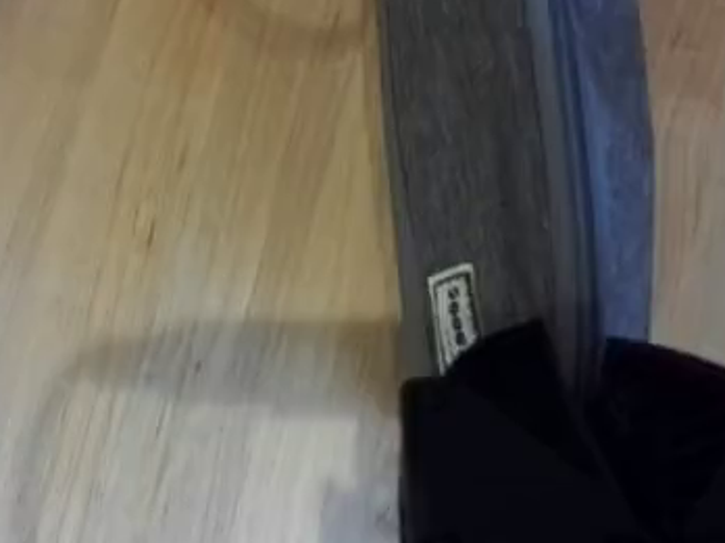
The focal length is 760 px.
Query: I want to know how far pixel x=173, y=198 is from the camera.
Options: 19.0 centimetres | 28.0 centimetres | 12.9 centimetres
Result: 28.0 centimetres
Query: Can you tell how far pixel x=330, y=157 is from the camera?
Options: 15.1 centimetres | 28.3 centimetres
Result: 28.3 centimetres
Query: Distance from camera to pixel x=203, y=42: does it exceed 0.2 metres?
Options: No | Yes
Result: Yes
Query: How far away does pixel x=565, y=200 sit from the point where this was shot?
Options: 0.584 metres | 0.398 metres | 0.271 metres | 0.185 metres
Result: 0.185 metres
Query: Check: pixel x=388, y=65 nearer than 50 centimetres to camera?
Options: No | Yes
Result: Yes
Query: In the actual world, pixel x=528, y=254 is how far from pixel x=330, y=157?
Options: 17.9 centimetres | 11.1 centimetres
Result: 11.1 centimetres
